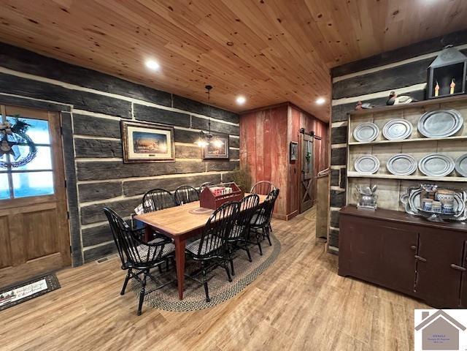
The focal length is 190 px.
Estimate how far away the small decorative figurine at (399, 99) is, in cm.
216.0
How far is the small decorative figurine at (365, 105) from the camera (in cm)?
233.8
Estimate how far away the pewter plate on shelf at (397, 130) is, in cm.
224.8
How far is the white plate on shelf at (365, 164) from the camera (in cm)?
246.1
